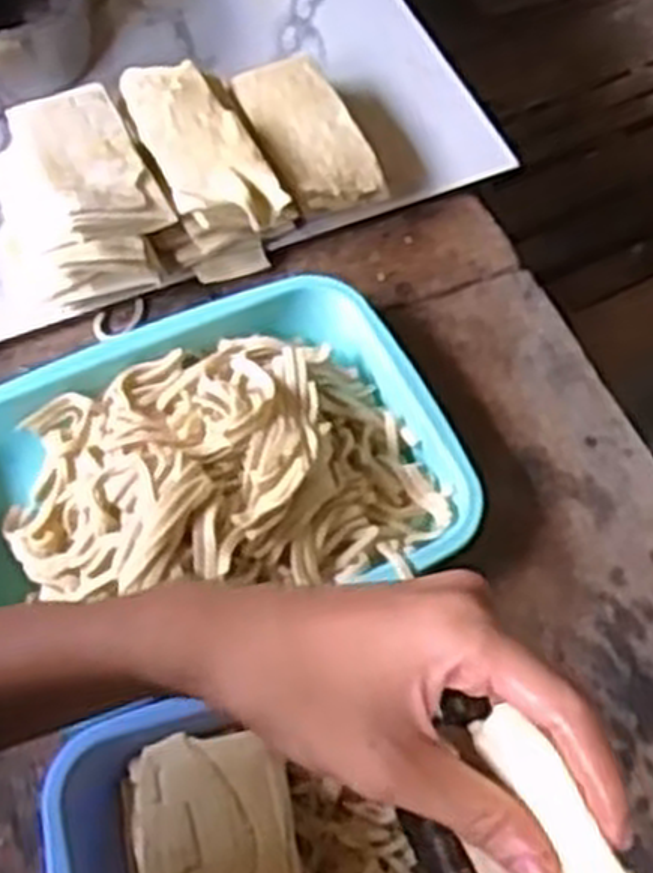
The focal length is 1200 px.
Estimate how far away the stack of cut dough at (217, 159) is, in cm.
84.6
